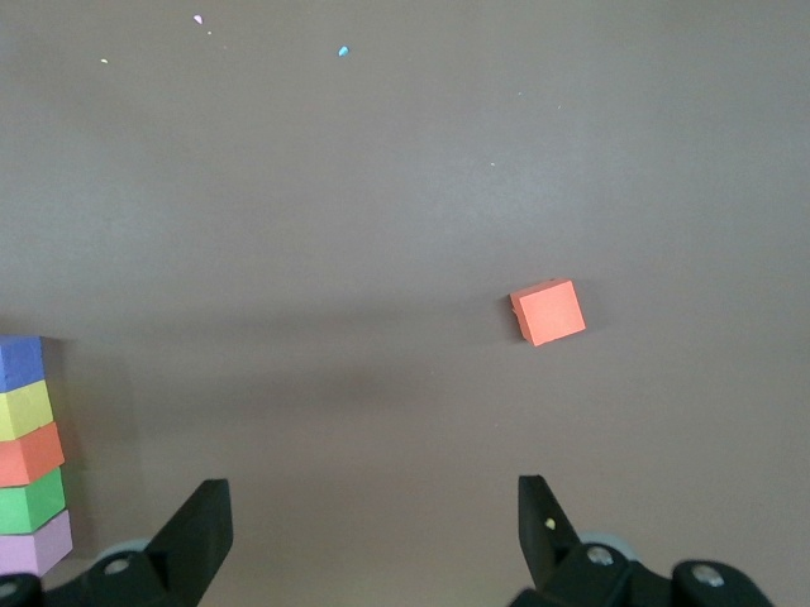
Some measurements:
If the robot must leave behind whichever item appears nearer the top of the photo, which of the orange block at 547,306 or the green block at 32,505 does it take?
the green block
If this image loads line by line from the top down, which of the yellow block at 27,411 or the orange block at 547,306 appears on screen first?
the orange block
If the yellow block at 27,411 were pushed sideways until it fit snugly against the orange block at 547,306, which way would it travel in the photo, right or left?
right
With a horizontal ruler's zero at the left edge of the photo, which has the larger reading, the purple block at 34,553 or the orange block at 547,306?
the orange block
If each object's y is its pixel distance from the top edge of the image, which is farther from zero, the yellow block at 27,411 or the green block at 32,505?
the green block
